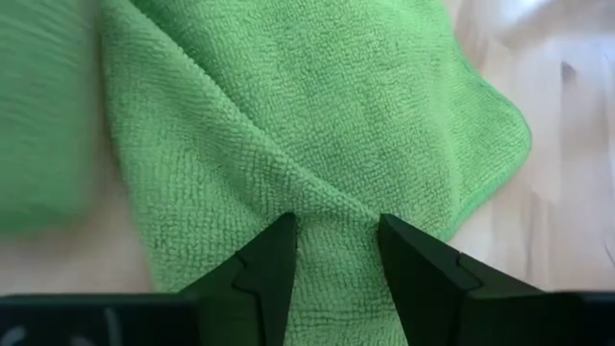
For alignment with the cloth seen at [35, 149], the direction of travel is left.
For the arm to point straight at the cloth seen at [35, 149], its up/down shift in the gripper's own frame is 3.4 centimeters up.
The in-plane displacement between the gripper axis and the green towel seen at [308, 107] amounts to 1.1 centimeters left and 3.9 centimeters up.
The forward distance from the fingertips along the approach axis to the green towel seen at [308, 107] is 2.5 centimeters.
